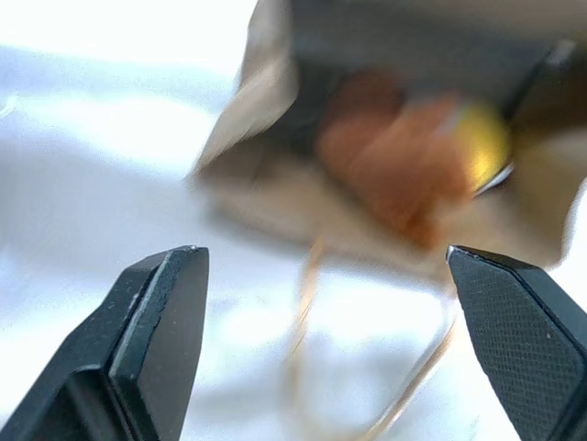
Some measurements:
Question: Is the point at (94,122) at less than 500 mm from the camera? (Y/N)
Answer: Y

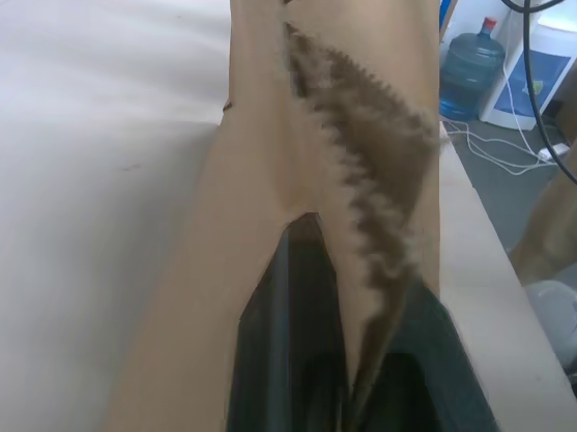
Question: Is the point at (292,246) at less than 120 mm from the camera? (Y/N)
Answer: Y

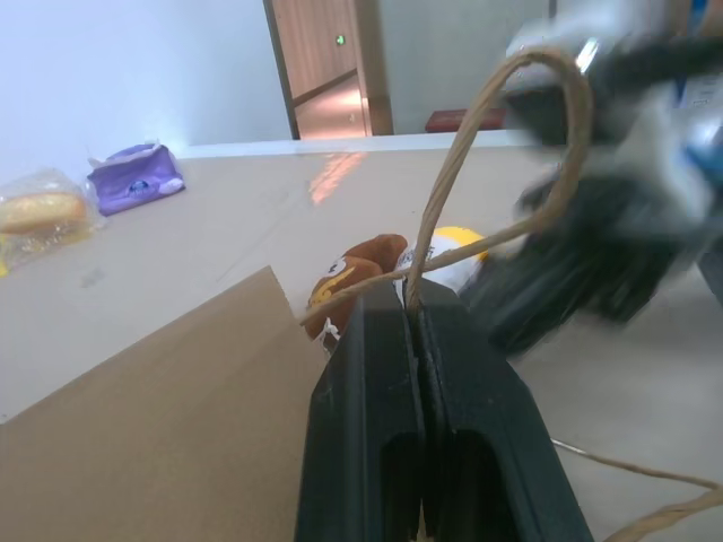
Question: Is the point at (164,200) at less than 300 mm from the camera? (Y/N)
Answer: N

